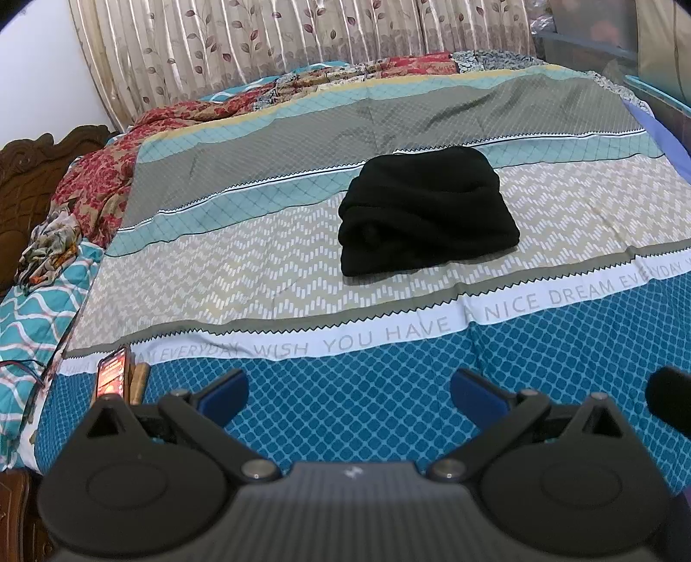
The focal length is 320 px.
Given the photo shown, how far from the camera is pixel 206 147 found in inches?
27.81

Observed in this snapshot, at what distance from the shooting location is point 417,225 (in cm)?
34.5

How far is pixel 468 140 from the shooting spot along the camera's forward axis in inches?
21.37

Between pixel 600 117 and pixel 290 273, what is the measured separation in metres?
0.75

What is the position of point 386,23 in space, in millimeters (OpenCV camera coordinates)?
(130, -1085, 929)

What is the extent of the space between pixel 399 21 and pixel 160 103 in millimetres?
1090

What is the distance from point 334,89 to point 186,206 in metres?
0.47

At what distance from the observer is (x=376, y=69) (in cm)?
79.9

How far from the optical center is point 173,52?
89.8cm

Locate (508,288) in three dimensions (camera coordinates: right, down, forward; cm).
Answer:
(16.6, -0.8, 31.8)

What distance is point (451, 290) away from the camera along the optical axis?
34.1cm

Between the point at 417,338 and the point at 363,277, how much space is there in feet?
0.38

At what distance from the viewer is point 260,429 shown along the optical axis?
27.9 cm

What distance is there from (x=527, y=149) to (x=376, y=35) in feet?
3.06

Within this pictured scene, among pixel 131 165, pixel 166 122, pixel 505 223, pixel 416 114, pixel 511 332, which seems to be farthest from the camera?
pixel 166 122

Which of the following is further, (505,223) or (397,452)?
(505,223)

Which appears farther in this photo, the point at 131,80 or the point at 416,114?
the point at 131,80

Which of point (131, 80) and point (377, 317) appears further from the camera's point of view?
point (131, 80)

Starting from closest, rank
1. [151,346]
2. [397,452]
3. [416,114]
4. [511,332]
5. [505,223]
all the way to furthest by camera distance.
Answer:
[397,452] → [511,332] → [505,223] → [151,346] → [416,114]

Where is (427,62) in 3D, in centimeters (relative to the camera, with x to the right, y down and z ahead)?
(21.5, -68.1, 73.6)

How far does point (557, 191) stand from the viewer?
16.45 inches

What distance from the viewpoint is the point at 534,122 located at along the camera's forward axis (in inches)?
20.36

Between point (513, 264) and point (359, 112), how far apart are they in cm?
51.7
